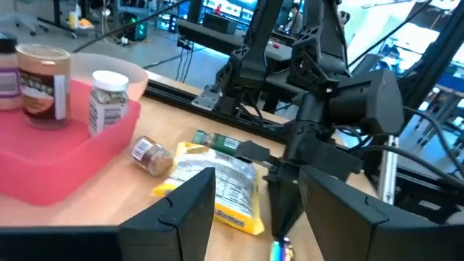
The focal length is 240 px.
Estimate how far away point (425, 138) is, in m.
3.768
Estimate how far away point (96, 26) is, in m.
3.724
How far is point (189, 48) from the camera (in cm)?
100.3
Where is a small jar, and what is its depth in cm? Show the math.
Location: (109, 93)
Edges: (90, 102), (127, 104)
Span in pixels = √((127 − 90)² + (104 − 102)²) = 37 px
Real span ≈ 5.0 cm
Depth = focal length × real span / span in pixels = 240 × 5.0 / 37 = 32.4 cm
